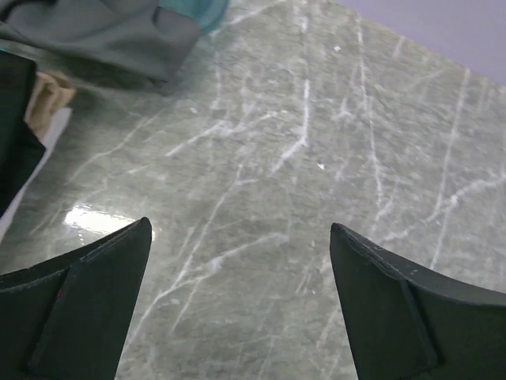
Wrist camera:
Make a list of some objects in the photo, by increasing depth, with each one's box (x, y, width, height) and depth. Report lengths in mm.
1. black fabric item: [0, 51, 46, 166], 223 mm
2. brown paper: [25, 71, 51, 70], 245 mm
3. gray cloth: [0, 0, 200, 80], 260 mm

